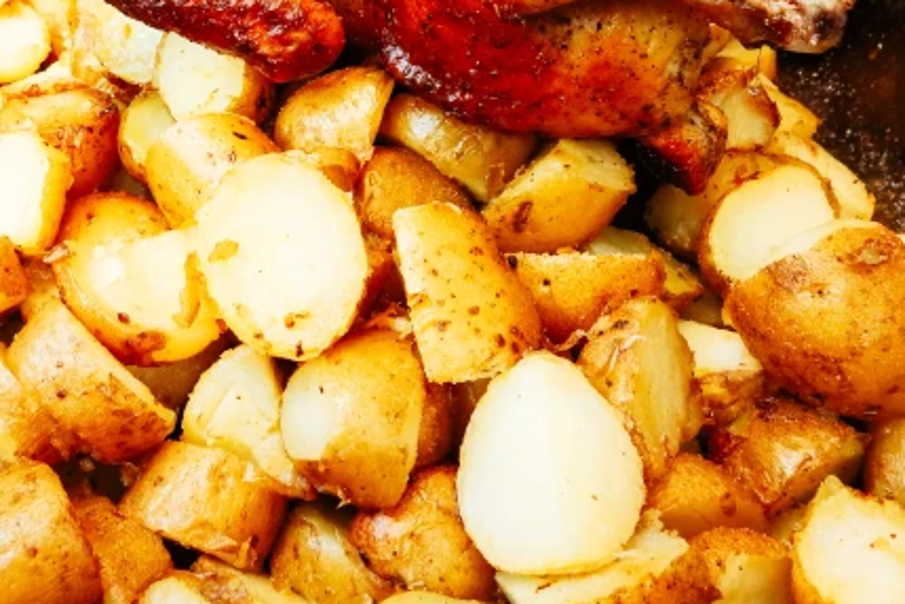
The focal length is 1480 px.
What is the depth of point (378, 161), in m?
0.399
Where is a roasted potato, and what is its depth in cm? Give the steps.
Location: (549, 472)
Opposite edges: (532, 355), (562, 573)
Size in pixels = sqrt((562 - 532)^2 + (573 - 355)^2) = 220 px
Real size: about 4.9 cm
Distance from the camera = focal length * real size / size in pixels = 1480 * 4.9 / 220 = 33.0 cm
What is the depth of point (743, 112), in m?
0.442
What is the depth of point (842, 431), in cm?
37.3
